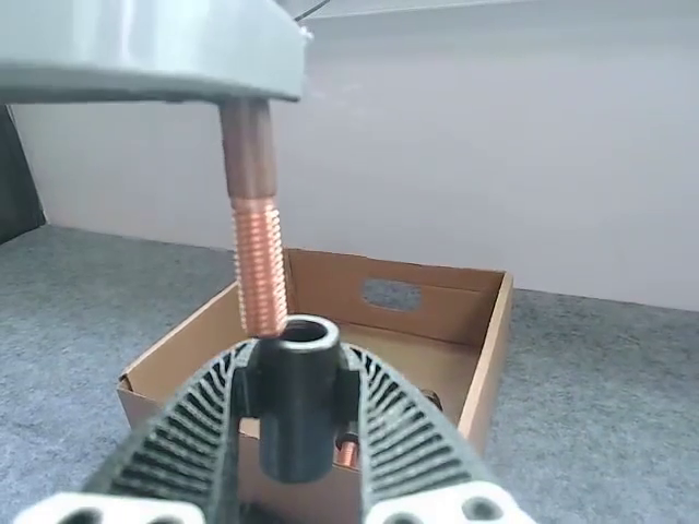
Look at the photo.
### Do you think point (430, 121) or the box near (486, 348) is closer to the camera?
box near (486, 348)

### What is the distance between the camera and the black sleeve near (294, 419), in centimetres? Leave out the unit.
11.1

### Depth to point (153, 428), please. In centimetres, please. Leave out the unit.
9.1

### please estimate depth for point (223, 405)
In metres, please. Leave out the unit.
0.099

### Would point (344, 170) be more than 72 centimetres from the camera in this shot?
Nope.

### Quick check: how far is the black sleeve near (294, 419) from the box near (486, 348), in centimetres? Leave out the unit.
17.6

